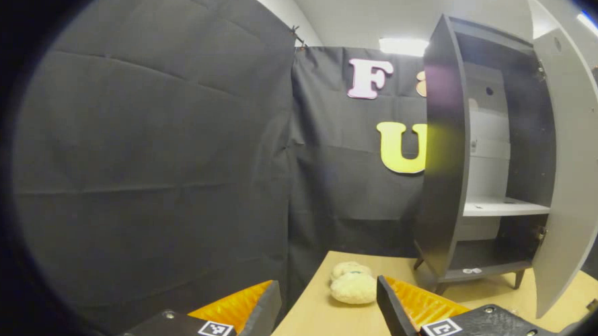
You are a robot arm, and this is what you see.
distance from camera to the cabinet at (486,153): 12 inches.
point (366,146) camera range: 34 inches.
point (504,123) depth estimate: 11 inches.
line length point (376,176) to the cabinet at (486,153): 21 inches.
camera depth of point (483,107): 12 inches.
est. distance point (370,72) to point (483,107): 27 inches.
